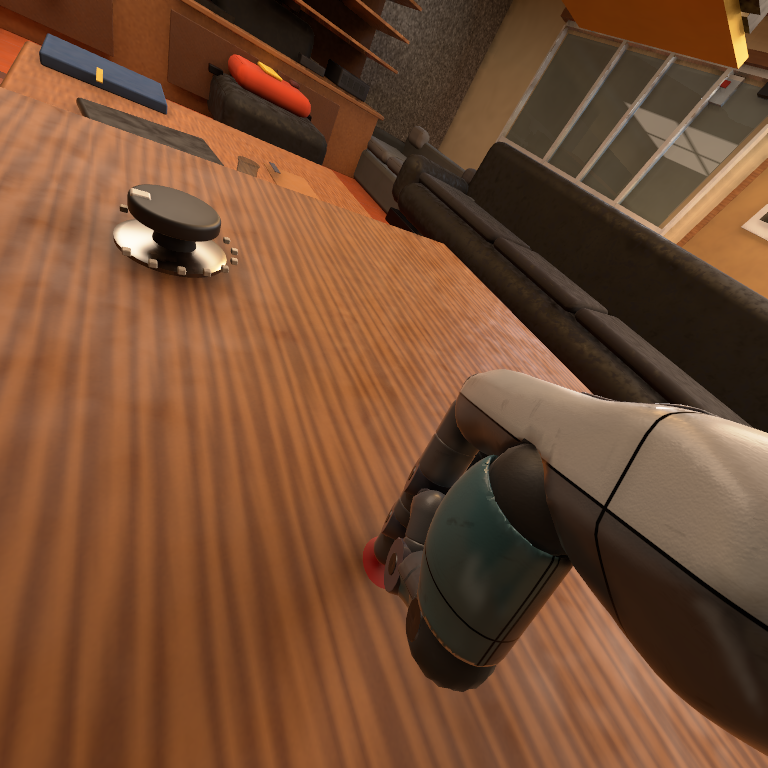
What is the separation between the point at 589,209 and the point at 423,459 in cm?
352.2

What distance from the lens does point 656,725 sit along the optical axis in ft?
0.686

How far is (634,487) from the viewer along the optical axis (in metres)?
0.065

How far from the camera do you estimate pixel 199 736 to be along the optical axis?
123 millimetres

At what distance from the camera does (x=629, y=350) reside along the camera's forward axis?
79.94 inches

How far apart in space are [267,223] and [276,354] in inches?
10.32

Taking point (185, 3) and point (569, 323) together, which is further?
point (185, 3)

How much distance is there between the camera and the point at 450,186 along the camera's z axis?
355.3 centimetres

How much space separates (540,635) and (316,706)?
151mm

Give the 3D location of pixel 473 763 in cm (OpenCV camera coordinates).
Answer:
(4.2, 17.7, 15.4)

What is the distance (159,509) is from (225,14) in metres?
4.679

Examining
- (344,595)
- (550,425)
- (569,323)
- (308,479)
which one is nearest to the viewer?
(550,425)

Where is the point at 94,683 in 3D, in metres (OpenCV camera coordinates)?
(-0.105, 0.109, 0.120)

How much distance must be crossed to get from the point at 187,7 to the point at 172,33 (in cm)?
24.2

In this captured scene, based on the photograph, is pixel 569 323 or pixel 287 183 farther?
pixel 569 323

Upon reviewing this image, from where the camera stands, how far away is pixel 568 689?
0.653ft

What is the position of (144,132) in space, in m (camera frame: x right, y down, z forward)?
(-0.892, -0.937, 1.236)

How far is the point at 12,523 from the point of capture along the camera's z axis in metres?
0.139

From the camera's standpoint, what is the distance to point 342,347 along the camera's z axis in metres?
0.332

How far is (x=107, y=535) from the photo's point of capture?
0.150 metres

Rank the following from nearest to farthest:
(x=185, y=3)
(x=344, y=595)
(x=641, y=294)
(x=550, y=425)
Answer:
1. (x=550, y=425)
2. (x=344, y=595)
3. (x=641, y=294)
4. (x=185, y=3)

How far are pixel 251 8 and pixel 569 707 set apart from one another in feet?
16.296

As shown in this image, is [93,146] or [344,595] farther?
[93,146]
